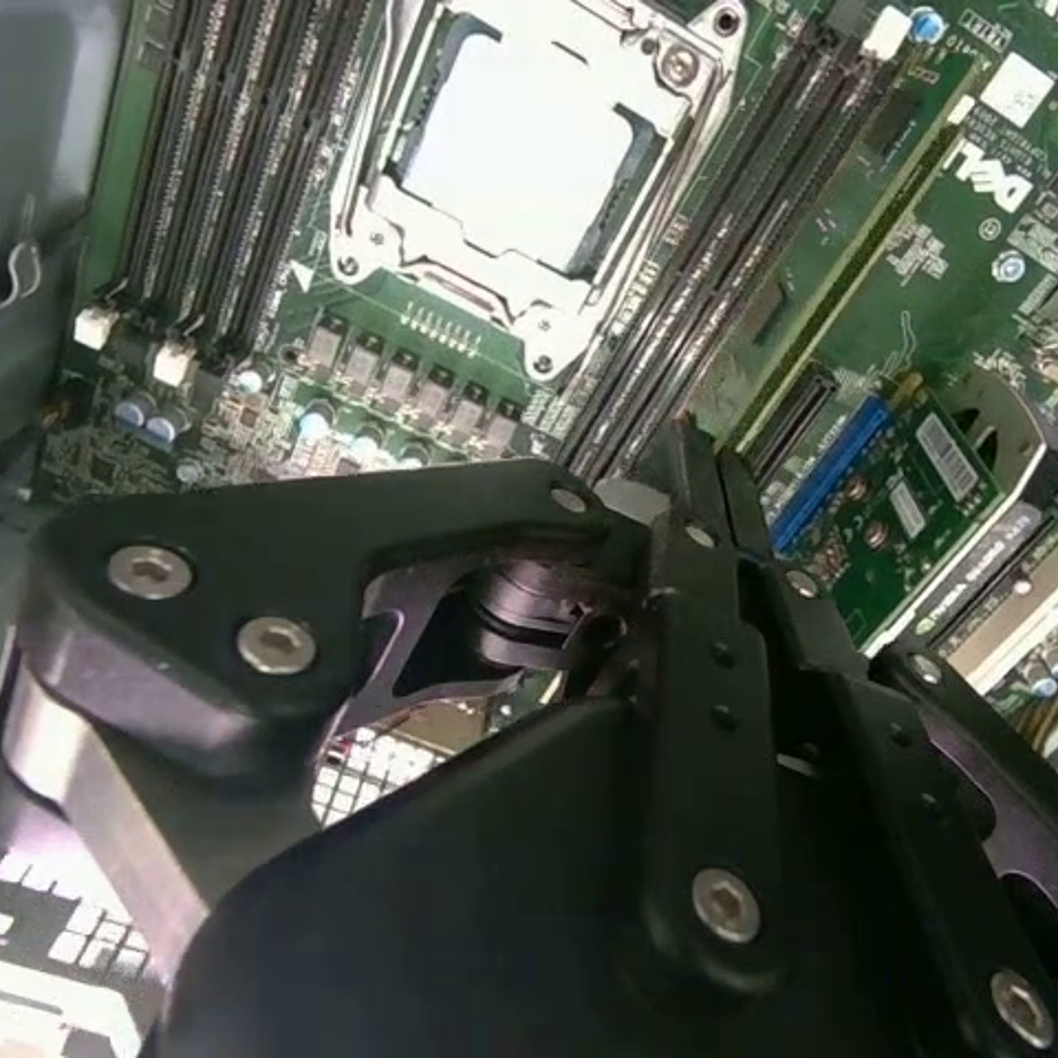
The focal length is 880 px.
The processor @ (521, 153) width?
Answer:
My estimate is 4.5 centimeters.
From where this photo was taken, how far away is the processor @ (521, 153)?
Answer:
20.3 centimeters.
